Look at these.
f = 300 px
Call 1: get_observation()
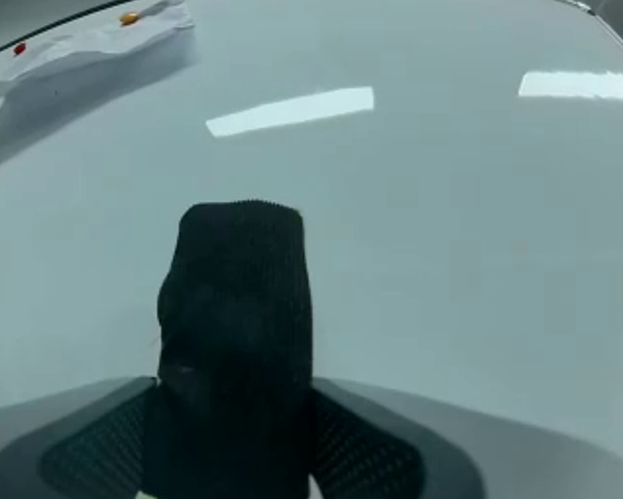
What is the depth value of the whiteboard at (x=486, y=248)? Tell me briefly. It's 15.5 centimetres away.
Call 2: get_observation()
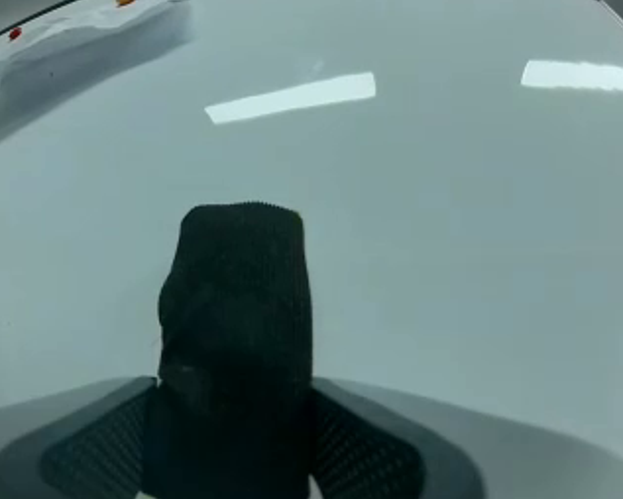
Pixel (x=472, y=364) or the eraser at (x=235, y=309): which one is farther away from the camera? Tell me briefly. Pixel (x=472, y=364) is further away.
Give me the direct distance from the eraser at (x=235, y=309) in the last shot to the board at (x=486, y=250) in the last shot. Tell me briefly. approx 11.7 centimetres
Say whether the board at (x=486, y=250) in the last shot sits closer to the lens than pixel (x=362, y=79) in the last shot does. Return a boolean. true
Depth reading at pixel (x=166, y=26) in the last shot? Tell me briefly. Maybe 23.2 centimetres.
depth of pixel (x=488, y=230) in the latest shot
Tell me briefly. Pixel (x=488, y=230) in the latest shot sits about 14.2 centimetres away.
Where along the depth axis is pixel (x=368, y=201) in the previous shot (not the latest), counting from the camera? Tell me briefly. About 16.5 centimetres.
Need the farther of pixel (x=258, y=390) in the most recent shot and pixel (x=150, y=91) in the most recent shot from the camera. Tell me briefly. Pixel (x=150, y=91) in the most recent shot is deeper.
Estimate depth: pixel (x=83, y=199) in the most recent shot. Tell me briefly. Maybe 14.7 centimetres.
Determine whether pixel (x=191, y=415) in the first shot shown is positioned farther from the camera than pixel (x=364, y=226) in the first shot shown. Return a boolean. false
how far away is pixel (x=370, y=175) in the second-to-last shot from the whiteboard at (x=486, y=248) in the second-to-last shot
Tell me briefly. Roughly 7.4 centimetres in a straight line.
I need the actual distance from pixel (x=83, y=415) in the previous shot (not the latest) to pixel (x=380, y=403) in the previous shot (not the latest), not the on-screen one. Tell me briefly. About 8.5 centimetres.
